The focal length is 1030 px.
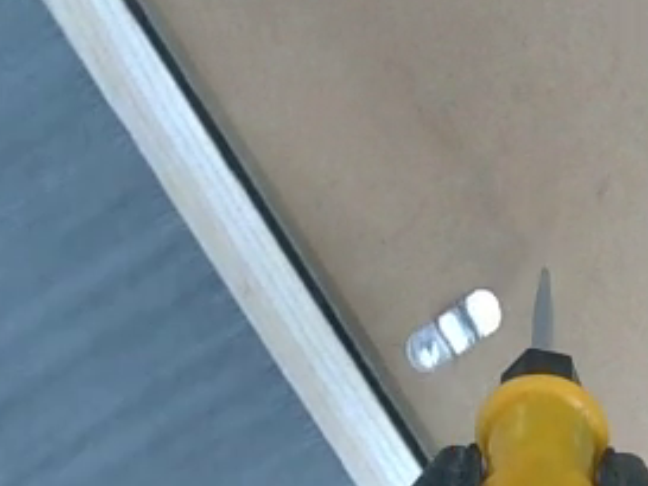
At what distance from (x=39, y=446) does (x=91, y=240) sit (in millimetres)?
53

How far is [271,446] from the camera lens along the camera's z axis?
0.248 meters

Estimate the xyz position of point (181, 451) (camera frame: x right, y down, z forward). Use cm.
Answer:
(-3.3, 5.0, 25.4)

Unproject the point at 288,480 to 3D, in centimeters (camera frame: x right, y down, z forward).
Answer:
(-0.8, 5.7, 24.8)

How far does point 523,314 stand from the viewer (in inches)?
8.67

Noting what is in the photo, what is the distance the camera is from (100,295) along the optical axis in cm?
25.4

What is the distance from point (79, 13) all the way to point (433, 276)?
0.291 feet

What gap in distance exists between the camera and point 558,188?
215 millimetres

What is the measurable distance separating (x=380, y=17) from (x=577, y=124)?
1.83 inches

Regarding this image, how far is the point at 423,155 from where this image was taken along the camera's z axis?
22.2 centimetres

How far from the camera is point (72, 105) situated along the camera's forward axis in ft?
0.821

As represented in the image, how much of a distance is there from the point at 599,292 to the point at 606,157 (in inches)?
1.14

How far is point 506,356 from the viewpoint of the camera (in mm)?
222

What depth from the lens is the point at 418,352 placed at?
0.227 m

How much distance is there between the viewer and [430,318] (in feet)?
0.741

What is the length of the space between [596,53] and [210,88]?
8.2cm

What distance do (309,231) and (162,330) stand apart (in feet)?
0.149

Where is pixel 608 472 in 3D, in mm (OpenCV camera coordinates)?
(35, 29, 123)
